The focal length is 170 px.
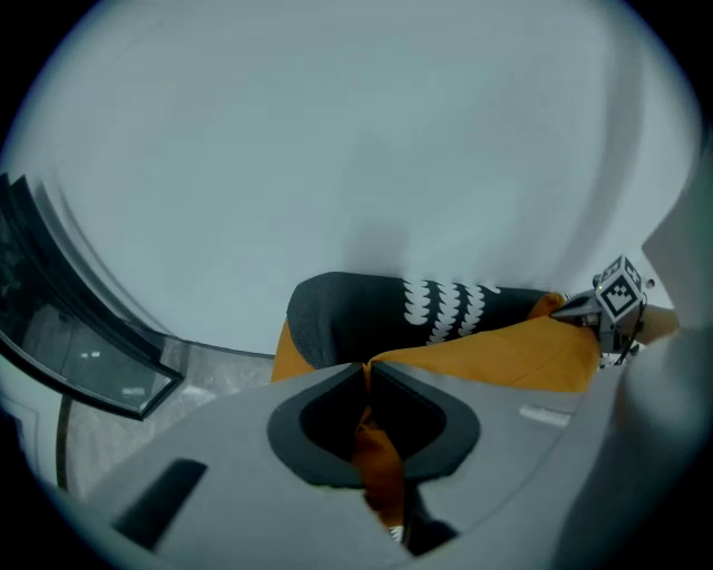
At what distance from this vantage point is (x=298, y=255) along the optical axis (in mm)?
253

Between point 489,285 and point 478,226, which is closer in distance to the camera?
point 478,226

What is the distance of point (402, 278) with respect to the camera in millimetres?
287

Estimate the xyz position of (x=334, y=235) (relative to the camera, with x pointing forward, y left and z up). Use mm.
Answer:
(230, 35, 68)

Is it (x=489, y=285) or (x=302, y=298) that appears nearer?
(x=302, y=298)

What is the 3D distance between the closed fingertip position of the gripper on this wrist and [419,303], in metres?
0.184

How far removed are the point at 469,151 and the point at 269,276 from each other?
0.349m

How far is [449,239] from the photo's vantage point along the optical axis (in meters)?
0.241

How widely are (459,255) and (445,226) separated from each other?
73mm

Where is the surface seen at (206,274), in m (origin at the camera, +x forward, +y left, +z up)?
(0.269, 0.306, 0.018)

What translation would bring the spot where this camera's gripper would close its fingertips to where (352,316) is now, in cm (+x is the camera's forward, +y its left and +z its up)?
(15.2, 1.9, 0.1)

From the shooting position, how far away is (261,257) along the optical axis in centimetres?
25.0

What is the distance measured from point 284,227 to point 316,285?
0.100 metres

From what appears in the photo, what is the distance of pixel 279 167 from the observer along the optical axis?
0.511ft

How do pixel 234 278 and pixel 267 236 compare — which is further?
pixel 234 278

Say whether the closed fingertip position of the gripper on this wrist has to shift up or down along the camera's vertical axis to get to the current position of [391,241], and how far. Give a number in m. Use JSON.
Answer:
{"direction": "up", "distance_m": 0.116}

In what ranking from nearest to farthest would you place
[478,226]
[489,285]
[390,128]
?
[390,128] < [478,226] < [489,285]

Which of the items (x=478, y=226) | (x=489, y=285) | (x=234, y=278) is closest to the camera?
(x=478, y=226)

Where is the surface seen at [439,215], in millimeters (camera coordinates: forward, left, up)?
(211, -110, 94)

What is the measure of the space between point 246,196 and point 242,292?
0.692 ft

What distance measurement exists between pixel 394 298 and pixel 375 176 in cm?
17.6

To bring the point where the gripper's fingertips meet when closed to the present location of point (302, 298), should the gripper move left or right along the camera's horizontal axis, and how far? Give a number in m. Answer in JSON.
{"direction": "left", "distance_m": 0.100}

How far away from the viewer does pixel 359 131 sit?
0.136m

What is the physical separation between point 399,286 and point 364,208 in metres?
0.134

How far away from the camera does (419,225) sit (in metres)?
0.223

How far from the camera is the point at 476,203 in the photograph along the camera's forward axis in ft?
0.635

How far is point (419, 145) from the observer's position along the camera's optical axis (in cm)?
14.5
